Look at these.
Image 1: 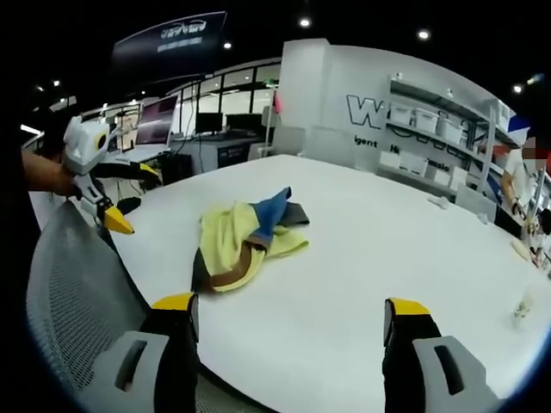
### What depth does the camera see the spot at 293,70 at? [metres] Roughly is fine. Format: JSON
{"result_m": 2.19}

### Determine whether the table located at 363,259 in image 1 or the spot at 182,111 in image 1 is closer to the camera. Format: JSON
{"result": "table located at 363,259 in image 1"}

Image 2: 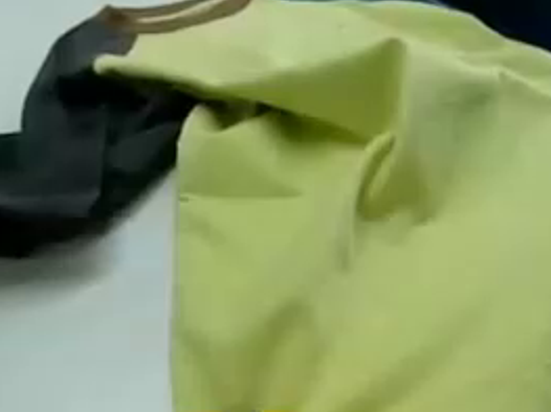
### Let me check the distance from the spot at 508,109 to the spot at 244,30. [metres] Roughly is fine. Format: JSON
{"result_m": 0.19}

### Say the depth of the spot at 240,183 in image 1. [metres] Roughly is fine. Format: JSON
{"result_m": 0.66}

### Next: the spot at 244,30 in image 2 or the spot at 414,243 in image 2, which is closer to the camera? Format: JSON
{"result": "spot at 414,243 in image 2"}

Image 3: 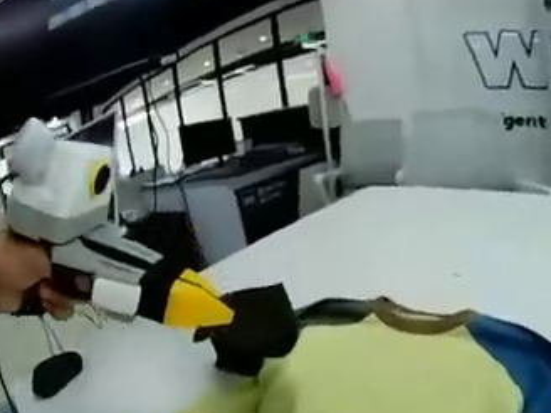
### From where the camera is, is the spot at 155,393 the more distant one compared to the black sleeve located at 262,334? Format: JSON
{"result": true}

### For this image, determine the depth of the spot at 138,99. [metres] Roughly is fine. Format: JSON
{"result_m": 6.03}

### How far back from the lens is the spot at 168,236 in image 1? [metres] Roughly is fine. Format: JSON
{"result_m": 0.34}

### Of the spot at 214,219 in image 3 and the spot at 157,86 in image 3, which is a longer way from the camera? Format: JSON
{"result": "spot at 157,86 in image 3"}

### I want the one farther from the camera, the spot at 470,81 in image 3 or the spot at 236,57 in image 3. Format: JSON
{"result": "spot at 236,57 in image 3"}

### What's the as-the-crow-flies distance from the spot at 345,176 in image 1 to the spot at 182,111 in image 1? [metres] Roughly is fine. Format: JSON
{"result_m": 5.92}

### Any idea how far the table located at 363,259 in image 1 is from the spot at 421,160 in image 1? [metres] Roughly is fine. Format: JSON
{"result_m": 2.25}

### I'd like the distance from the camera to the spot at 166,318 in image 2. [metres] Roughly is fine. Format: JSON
{"result_m": 0.15}

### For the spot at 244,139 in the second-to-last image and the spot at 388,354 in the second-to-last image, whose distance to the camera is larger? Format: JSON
{"result": "spot at 244,139 in the second-to-last image"}

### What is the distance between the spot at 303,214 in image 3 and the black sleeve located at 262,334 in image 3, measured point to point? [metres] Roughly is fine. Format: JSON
{"result_m": 2.37}

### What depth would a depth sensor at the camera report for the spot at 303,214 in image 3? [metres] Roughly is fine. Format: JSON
{"result_m": 2.60}

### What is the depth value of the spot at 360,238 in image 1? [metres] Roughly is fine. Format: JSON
{"result_m": 0.39}

